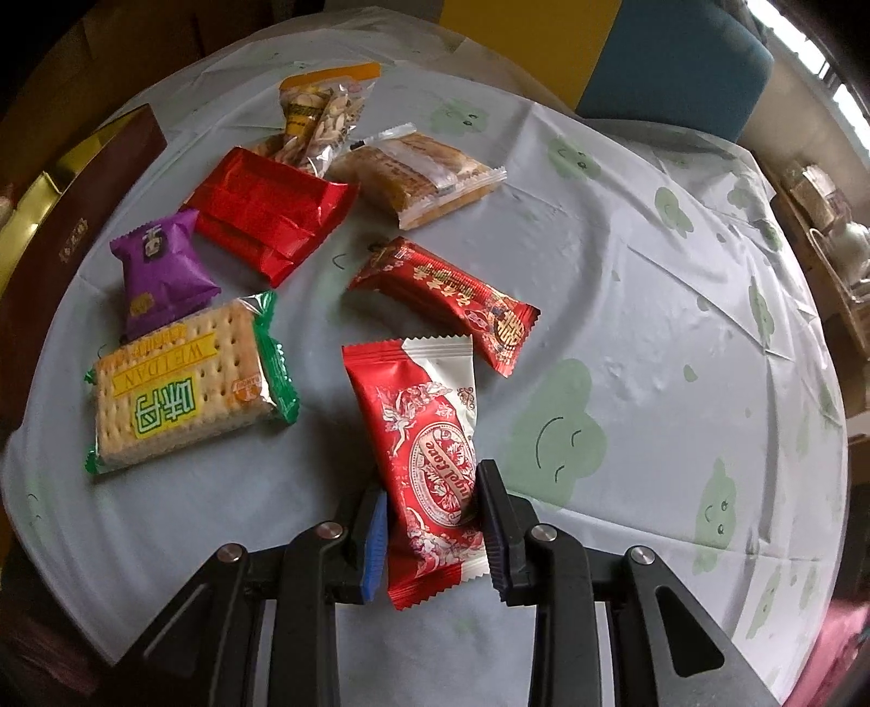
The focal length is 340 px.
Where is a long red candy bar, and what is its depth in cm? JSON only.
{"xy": [452, 302], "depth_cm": 13.2}
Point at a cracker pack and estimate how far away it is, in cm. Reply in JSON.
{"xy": [180, 392], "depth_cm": 10.2}
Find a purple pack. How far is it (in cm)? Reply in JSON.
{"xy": [161, 268], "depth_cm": 11.0}
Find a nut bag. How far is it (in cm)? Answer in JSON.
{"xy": [320, 118], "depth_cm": 13.9}
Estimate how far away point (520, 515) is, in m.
0.086
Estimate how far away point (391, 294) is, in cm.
14.4
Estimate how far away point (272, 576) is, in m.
0.063
